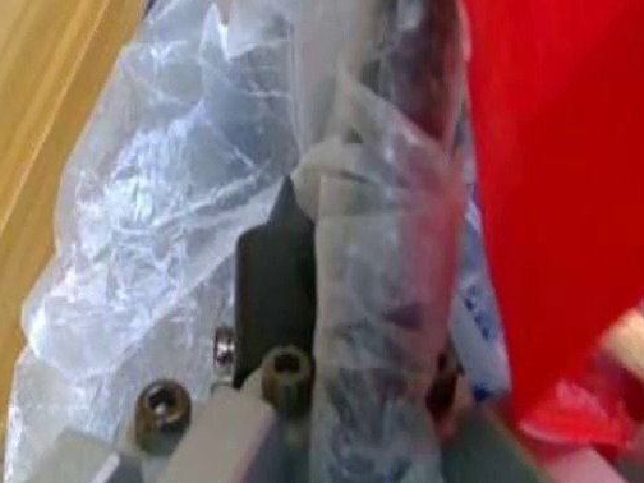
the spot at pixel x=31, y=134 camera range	38.5 centimetres
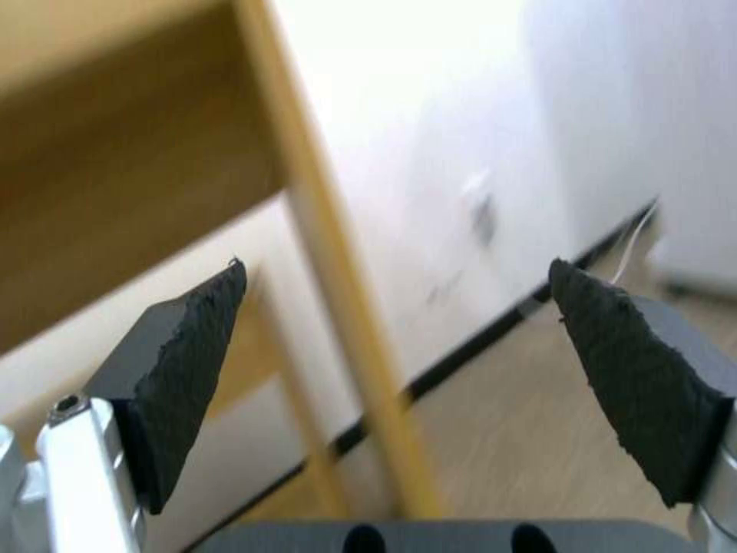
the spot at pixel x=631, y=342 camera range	8.9 centimetres
